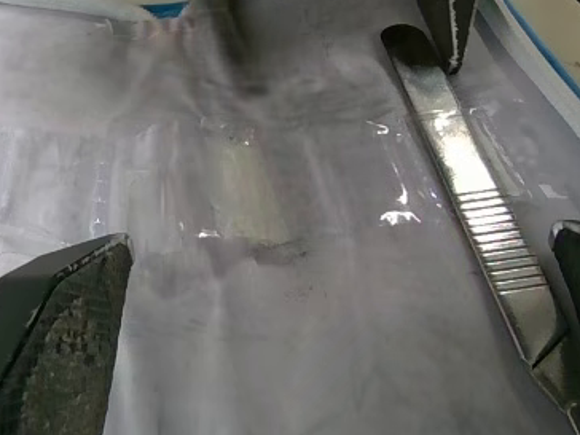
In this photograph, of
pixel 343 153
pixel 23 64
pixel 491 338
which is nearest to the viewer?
pixel 491 338

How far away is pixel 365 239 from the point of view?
0.345 feet

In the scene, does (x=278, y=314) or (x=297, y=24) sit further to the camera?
(x=297, y=24)

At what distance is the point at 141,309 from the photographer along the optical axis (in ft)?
0.318

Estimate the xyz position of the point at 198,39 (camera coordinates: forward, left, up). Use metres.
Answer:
(0.146, 0.022, 0.042)

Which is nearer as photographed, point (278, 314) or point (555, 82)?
point (278, 314)

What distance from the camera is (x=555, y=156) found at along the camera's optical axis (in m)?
0.114

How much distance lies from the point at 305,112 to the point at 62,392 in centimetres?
7.4

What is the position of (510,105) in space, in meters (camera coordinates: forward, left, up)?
(0.124, -0.044, 0.022)

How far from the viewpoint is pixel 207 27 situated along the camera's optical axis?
14.9 cm

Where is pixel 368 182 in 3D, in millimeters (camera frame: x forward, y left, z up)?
(114, -14, 6)

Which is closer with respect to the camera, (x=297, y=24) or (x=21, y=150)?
(x=21, y=150)

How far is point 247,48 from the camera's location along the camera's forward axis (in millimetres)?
143

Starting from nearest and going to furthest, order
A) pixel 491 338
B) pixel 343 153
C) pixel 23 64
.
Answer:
1. pixel 491 338
2. pixel 343 153
3. pixel 23 64

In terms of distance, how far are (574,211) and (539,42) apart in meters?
0.057

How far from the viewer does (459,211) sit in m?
0.108

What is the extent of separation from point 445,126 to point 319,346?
0.177ft

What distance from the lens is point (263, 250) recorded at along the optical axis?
10.4 centimetres

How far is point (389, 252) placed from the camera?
10.3 cm

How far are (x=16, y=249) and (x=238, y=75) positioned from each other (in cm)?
5.9

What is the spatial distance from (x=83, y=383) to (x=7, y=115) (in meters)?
0.073

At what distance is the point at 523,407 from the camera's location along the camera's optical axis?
0.279 feet
